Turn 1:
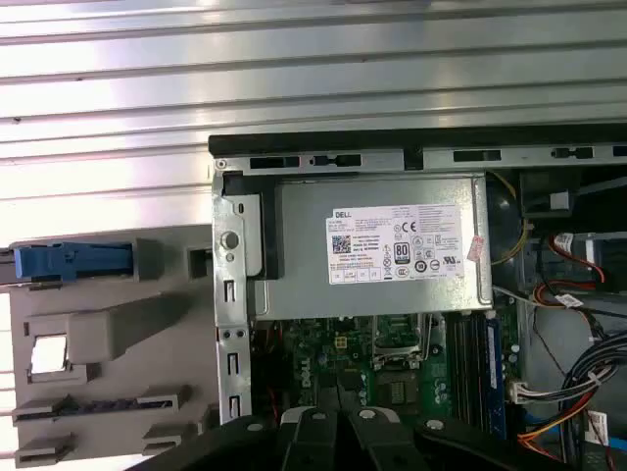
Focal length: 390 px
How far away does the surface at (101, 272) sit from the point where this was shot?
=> 28.8 centimetres
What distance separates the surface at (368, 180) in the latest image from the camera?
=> 22.0 centimetres
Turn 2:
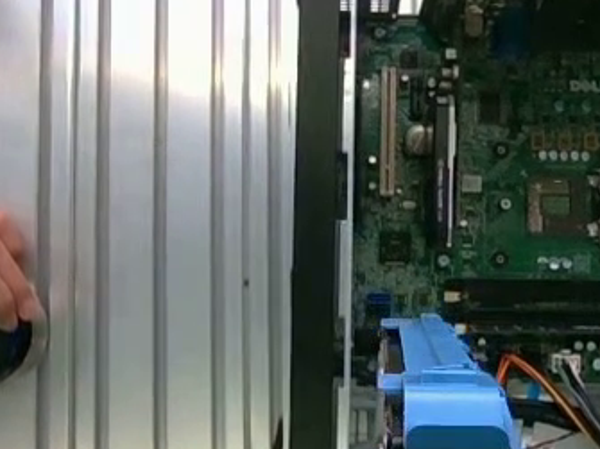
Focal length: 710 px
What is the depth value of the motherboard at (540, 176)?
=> 46.9 centimetres
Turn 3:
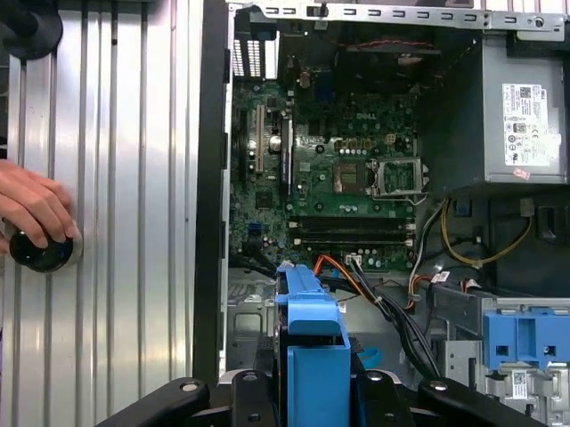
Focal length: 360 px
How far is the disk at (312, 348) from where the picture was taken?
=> 11.6 centimetres
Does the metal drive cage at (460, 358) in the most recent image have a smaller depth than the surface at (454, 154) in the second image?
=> Yes
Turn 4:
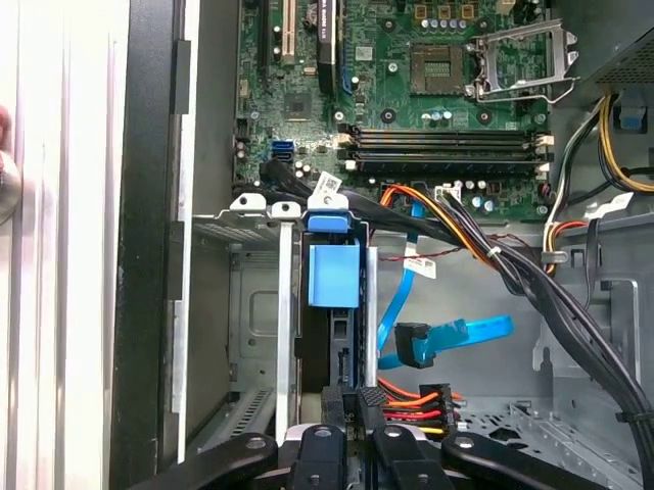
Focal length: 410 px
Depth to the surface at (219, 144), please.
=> 26.4 centimetres
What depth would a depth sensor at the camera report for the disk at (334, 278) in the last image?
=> 17.1 centimetres
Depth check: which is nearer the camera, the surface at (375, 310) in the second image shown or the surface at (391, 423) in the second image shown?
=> The surface at (391, 423) in the second image shown
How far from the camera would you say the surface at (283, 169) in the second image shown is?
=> 50.6 centimetres
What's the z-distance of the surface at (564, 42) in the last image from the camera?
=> 29.1 centimetres
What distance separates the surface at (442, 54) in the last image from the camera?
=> 31.7 centimetres
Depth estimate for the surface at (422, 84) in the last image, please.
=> 31.7 centimetres
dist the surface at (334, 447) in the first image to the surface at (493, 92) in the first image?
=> 40.1 centimetres
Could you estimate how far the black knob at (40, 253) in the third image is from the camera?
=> 40.9 centimetres
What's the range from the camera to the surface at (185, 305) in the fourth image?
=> 16.3 centimetres
